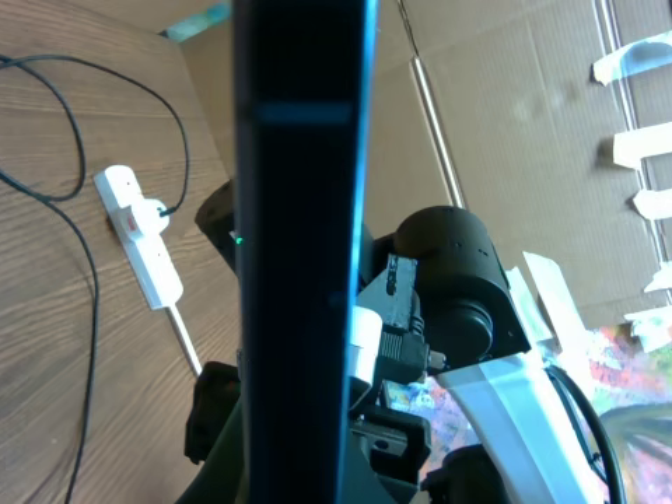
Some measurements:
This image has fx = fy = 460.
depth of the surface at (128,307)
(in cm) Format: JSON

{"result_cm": 58.1}

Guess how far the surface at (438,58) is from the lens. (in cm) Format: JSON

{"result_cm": 84.3}

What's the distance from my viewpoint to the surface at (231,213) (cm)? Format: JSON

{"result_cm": 21.2}

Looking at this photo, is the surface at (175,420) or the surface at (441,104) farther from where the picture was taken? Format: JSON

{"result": "surface at (441,104)"}

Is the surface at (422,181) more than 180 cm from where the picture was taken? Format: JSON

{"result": false}

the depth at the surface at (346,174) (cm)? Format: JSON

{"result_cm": 4.7}

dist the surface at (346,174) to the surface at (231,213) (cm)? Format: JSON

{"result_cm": 17.2}

